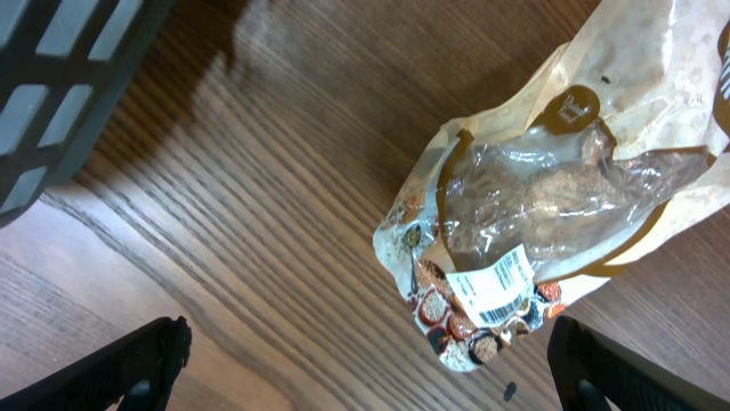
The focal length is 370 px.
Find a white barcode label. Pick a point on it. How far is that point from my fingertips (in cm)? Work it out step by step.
Where the fingertips would meet: pixel (362, 337), depth ≈ 9.5 cm
White barcode label: pixel (491, 289), depth ≈ 17.9 cm
Forward = object depth - fingertip depth = 17.9 - 9.5 = 8.4 cm
Right of the fingertips ≈ 6.1 cm
Down from the fingertips ≈ 0.7 cm
Total distance = √(forward² + right² + down²) = √(8.4² + 6.1² + 0.7²) = 10.4 cm
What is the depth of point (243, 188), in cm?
19.2
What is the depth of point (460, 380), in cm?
22.5
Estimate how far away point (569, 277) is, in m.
0.204
